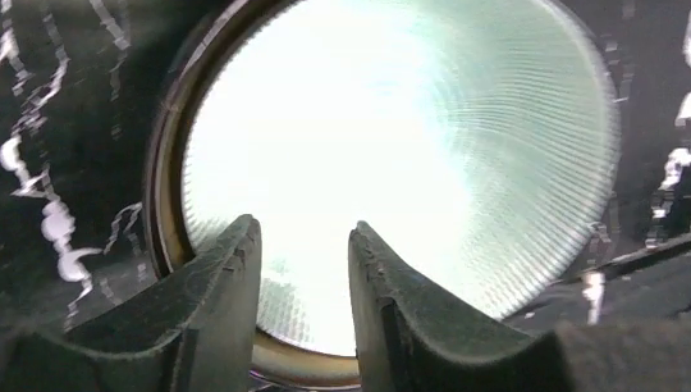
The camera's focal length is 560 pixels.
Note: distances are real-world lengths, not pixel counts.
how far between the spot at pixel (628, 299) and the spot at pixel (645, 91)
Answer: 12.3 cm
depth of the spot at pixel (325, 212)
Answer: 16.4 cm
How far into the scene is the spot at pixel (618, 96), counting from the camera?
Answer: 27.2 cm
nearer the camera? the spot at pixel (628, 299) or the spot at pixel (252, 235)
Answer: The spot at pixel (252, 235)
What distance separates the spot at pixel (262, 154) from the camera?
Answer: 15.2 cm
